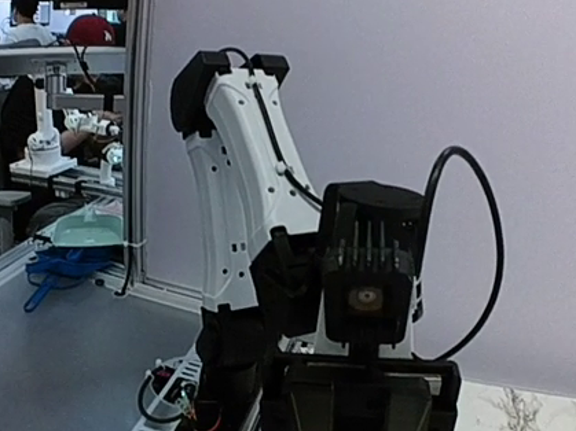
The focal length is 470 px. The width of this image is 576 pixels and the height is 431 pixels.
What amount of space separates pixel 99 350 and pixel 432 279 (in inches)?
19.65

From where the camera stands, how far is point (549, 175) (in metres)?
0.60

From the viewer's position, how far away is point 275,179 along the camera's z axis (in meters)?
0.39

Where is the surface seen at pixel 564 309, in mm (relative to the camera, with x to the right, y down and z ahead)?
(439, 144, 655)

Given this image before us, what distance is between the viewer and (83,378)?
0.56 m

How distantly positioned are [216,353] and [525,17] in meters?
0.57

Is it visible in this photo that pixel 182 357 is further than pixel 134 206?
No

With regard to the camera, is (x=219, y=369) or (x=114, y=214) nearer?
(x=219, y=369)

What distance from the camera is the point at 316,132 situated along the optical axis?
0.66m

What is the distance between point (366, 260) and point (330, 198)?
0.403 ft

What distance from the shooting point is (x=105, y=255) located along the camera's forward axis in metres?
0.83

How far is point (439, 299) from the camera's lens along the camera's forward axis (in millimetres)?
698

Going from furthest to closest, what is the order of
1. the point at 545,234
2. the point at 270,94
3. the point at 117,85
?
the point at 117,85
the point at 545,234
the point at 270,94

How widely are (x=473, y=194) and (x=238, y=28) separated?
0.40 m

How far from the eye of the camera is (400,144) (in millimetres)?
637

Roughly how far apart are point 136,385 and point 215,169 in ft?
1.00

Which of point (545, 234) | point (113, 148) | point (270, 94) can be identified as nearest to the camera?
point (270, 94)

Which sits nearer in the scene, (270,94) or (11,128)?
(270,94)

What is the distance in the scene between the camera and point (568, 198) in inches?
23.72

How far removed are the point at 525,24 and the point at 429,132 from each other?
204 millimetres

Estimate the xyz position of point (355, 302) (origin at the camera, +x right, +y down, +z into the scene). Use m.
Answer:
(0.027, 0.035, 0.187)

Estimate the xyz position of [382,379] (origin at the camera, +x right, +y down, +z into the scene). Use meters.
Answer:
(0.045, 0.077, 0.212)

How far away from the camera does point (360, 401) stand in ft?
0.68
